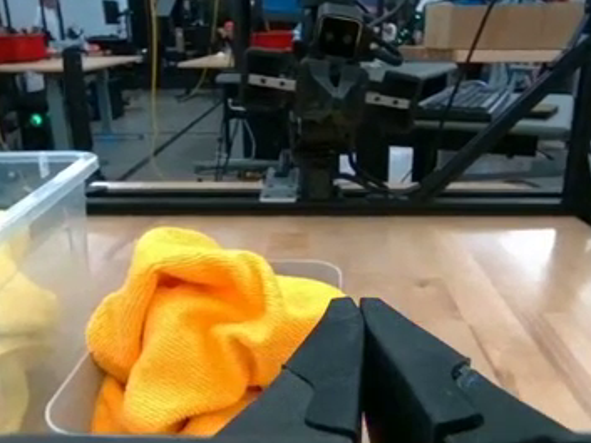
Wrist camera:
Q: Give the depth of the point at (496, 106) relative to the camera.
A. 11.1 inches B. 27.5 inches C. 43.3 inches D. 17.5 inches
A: C. 43.3 inches
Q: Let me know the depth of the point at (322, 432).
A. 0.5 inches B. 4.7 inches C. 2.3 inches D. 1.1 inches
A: C. 2.3 inches
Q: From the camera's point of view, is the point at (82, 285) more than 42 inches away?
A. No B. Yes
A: A. No
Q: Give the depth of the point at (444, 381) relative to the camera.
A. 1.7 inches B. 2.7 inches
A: B. 2.7 inches
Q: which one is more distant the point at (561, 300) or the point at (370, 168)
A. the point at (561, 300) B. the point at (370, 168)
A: B. the point at (370, 168)
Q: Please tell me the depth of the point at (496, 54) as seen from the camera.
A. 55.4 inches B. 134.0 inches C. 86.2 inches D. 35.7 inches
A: C. 86.2 inches
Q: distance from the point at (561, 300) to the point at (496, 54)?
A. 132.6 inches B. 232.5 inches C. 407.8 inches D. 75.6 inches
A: D. 75.6 inches
